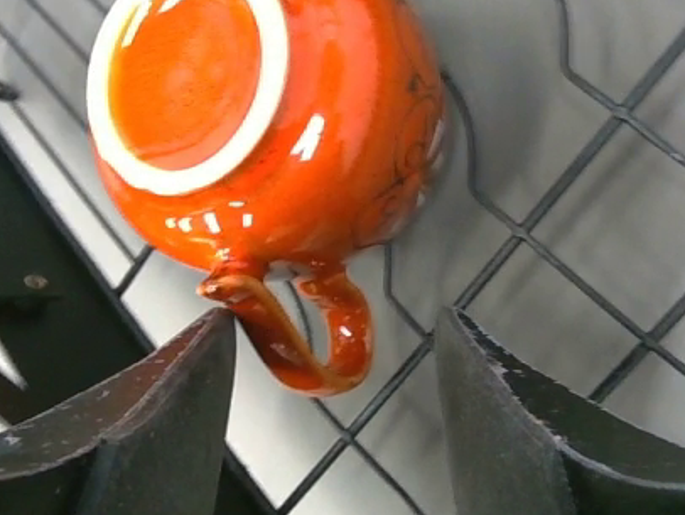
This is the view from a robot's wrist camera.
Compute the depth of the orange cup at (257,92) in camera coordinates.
121 mm.

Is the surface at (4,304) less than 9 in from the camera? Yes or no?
Yes

